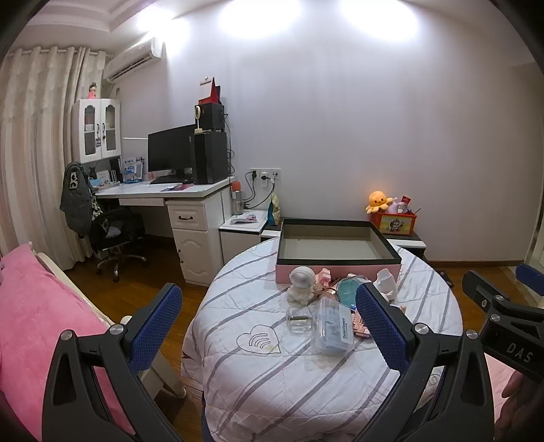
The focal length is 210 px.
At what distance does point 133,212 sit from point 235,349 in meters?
1.893

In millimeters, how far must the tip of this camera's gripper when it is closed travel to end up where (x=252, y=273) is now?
351

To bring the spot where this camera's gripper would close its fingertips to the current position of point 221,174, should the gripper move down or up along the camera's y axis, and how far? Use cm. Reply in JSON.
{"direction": "up", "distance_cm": 40.4}

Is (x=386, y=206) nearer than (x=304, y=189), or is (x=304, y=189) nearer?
(x=386, y=206)

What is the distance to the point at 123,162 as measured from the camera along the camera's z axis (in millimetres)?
1920

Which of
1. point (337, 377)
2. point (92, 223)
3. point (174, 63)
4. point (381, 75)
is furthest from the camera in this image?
point (174, 63)

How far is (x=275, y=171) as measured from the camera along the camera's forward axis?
161.5cm

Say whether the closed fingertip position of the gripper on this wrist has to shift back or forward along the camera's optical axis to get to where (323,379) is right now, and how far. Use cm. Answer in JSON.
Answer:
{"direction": "forward", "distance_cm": 8.7}

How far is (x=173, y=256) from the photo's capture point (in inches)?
74.84

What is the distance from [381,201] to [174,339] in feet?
5.349

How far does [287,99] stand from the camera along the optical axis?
1.388 metres

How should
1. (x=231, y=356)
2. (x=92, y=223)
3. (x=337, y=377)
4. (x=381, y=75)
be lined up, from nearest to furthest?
(x=337, y=377), (x=231, y=356), (x=381, y=75), (x=92, y=223)

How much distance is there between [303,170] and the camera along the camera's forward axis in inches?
61.41

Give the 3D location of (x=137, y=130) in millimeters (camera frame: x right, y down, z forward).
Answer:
(-1394, -1010, 1779)

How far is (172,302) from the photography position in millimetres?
94

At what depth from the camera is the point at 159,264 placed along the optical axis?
1.761 metres

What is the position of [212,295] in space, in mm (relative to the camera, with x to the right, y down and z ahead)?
(-111, 146, 401)

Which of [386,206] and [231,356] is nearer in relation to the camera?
[231,356]

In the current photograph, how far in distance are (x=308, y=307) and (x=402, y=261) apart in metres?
0.319

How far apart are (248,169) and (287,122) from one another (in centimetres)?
49.4

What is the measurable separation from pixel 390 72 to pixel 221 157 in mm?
1529

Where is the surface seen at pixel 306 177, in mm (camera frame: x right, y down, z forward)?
(302, -359, 1575)

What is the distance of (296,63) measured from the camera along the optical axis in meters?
1.260

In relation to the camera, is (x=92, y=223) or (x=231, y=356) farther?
(x=92, y=223)

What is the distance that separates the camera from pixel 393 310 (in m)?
0.077

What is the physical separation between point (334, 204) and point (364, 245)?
106.9 cm

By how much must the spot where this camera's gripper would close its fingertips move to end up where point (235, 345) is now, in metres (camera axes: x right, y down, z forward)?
(-0.049, 0.154, 0.154)
